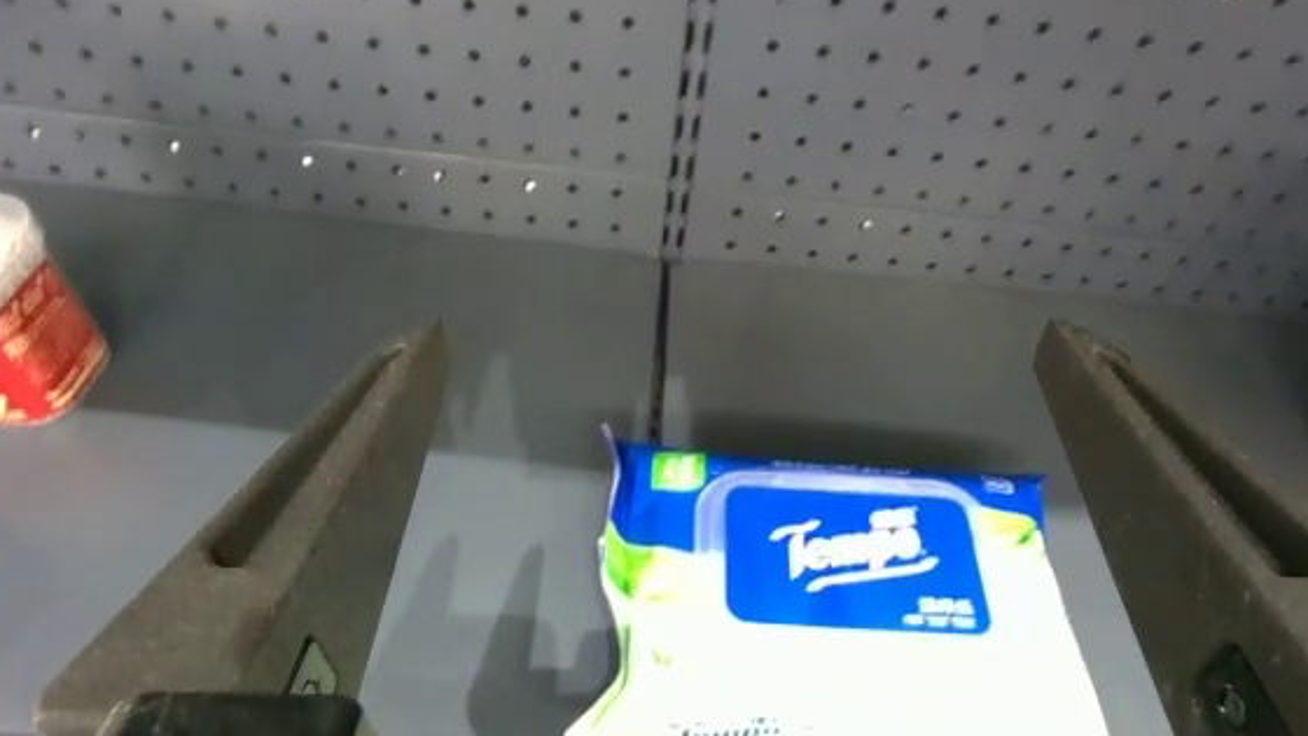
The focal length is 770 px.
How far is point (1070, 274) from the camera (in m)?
0.473
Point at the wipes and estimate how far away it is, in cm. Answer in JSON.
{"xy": [832, 582], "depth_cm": 28.0}
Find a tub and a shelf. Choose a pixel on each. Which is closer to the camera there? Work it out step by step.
Tub: pixel (8, 302), depth ~ 30.2 cm
Shelf: pixel (218, 302), depth ~ 40.2 cm
Depths: 30.2 < 40.2
Answer: tub
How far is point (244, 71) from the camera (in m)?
0.394
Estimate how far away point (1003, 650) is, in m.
0.272
